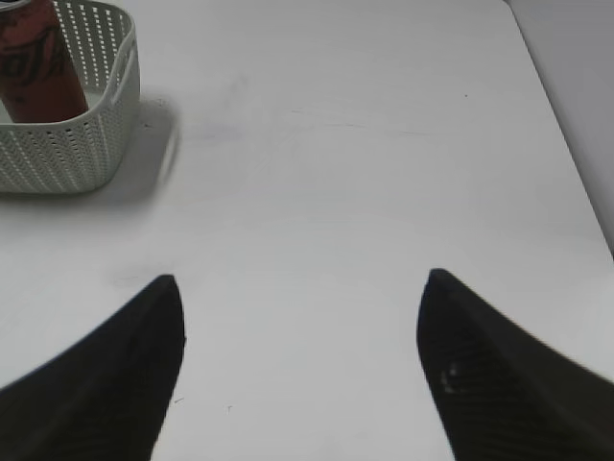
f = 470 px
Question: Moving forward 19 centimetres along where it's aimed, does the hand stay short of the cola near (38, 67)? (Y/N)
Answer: Y

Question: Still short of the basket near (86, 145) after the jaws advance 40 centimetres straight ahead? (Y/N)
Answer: N

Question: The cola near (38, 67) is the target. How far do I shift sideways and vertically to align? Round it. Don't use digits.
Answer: Seventeen centimetres to the left, three centimetres up

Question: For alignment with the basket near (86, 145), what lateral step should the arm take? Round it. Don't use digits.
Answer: Fifteen centimetres to the left

